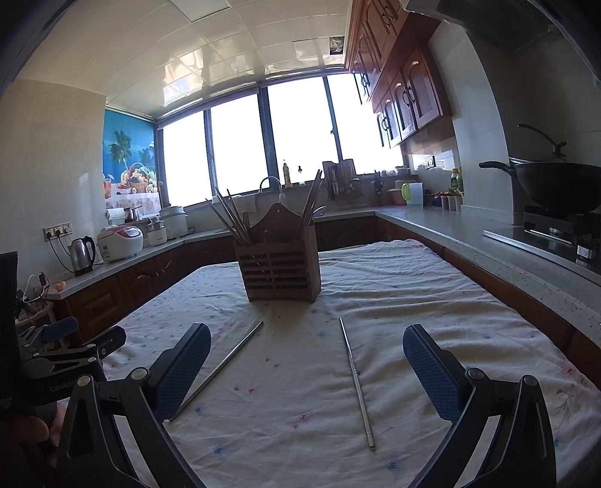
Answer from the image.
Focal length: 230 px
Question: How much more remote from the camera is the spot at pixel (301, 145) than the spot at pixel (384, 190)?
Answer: 0.29 metres

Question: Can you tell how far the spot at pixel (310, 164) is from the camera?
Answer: 2.09 metres

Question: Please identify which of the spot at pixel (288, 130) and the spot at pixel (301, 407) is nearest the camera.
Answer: The spot at pixel (301, 407)

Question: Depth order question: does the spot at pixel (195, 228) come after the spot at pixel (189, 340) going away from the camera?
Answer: Yep

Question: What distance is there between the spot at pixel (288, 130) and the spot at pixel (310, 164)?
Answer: 0.43 metres

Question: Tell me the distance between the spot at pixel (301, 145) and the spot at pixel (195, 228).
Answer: 1.33 metres

